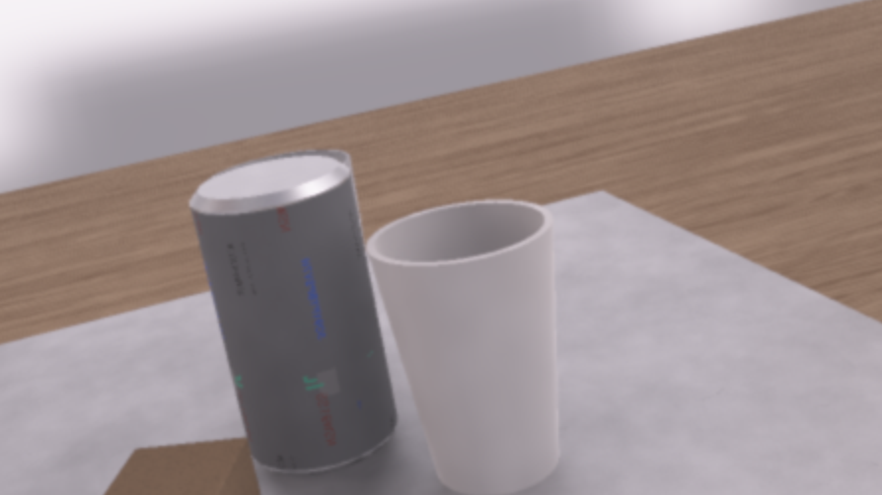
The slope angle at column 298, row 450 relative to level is 90°.
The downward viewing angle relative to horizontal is 19°.
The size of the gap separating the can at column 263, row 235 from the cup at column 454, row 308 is 1.5 cm.
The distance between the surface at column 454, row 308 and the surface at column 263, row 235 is 8.4 cm.
